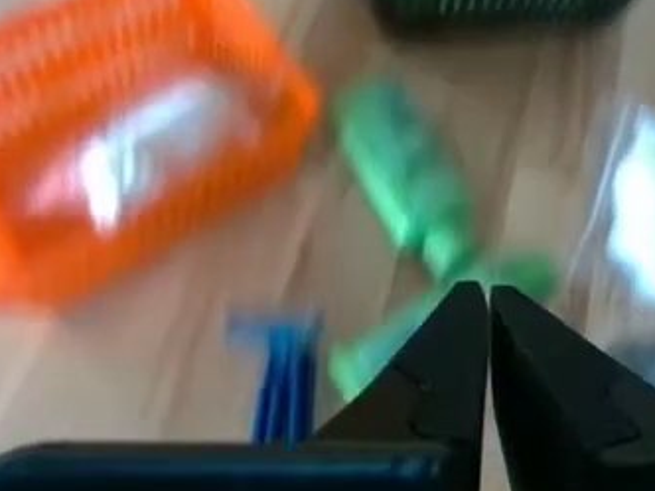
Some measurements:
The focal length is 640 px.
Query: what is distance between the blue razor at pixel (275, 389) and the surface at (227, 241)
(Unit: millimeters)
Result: around 72 millimeters
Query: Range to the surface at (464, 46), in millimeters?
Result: around 328 millimeters
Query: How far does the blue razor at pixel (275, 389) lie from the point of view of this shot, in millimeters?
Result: around 260 millimeters
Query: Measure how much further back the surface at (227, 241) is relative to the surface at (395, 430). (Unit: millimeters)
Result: around 234 millimeters
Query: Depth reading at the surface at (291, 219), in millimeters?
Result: around 297 millimeters
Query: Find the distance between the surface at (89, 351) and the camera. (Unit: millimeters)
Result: around 281 millimeters
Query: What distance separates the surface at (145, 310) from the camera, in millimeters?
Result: around 286 millimeters
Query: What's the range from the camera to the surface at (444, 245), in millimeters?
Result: around 266 millimeters
